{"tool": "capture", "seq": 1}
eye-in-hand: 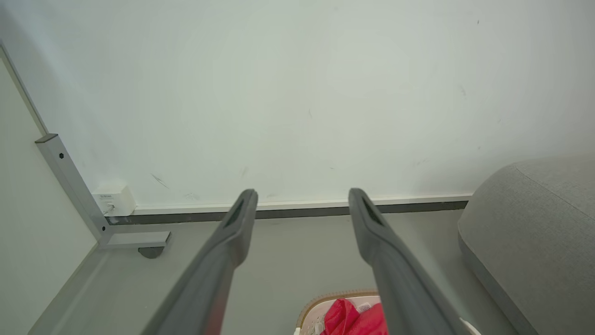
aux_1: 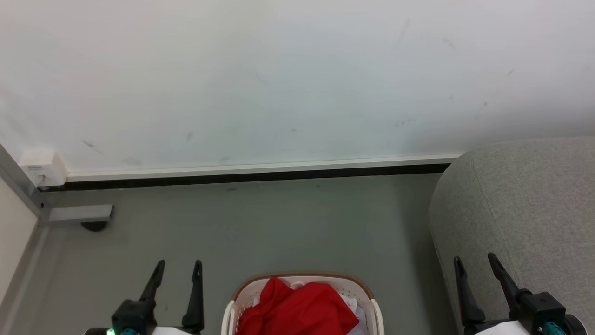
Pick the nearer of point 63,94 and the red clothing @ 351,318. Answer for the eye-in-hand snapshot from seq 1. red clothing @ 351,318
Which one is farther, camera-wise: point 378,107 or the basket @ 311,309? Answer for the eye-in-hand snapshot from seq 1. point 378,107
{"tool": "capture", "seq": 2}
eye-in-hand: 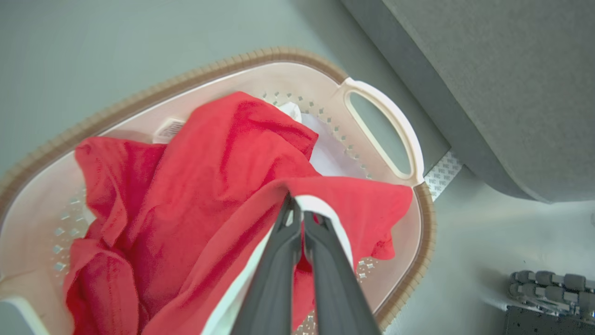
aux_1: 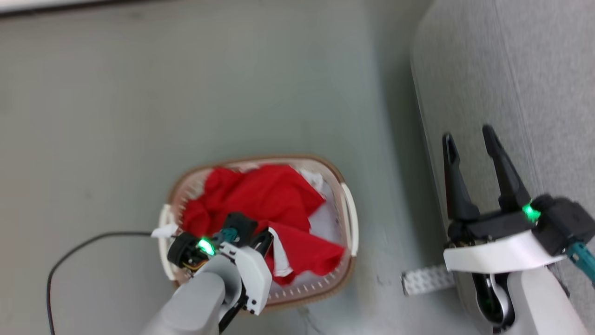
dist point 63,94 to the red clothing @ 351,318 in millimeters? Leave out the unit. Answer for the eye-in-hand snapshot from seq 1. 863
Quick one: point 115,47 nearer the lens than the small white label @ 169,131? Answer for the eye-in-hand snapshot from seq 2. No.
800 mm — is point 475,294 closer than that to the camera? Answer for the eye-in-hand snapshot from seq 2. Yes.
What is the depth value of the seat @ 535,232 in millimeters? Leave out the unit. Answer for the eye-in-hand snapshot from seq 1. 417
